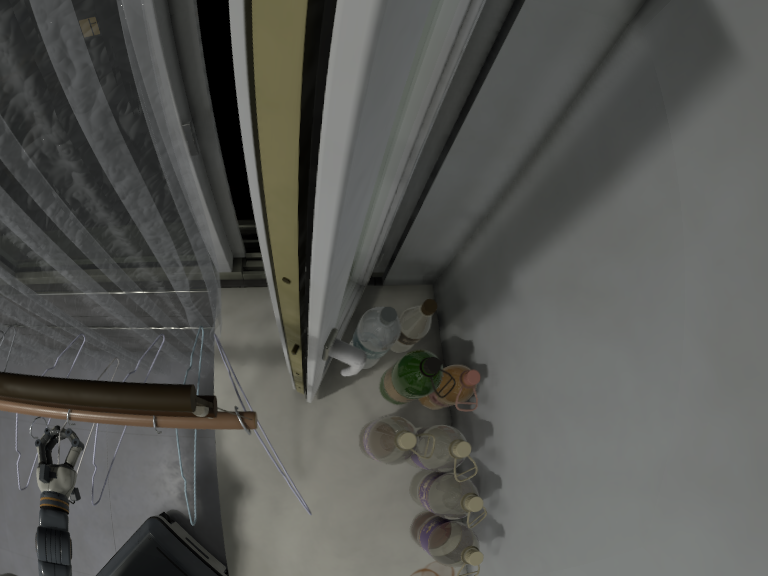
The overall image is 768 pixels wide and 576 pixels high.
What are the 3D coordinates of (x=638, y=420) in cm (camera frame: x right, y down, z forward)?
(32.8, 17.1, 39.9)

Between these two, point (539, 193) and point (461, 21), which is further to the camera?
point (539, 193)

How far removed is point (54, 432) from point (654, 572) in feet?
3.344

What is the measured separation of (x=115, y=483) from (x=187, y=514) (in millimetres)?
409

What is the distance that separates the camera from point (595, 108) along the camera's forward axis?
457mm

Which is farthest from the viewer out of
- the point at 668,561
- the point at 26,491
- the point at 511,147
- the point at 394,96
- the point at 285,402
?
the point at 26,491

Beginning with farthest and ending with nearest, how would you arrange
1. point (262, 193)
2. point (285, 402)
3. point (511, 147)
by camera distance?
point (285, 402) → point (511, 147) → point (262, 193)

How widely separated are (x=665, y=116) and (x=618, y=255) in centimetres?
19.5

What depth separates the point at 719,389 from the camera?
284 mm

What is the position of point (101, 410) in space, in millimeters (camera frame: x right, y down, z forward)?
(-228, 99, 240)

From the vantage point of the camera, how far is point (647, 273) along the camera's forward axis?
39.6 centimetres

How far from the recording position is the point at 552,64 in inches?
17.19

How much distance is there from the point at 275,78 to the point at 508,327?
2.317 feet

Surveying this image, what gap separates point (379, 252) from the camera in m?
0.884

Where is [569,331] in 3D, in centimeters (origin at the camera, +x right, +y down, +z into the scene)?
(29.2, 6.9, 55.4)

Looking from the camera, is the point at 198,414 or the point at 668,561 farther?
the point at 668,561

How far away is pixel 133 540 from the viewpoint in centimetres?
115.0

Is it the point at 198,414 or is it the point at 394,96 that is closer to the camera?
the point at 394,96

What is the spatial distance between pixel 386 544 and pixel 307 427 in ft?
1.265

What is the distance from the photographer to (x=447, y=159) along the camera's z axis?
63.2 cm

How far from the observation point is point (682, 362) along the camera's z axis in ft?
1.112

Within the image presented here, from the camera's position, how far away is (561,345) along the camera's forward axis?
57.3cm

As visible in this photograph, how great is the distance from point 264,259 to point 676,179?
44.1cm
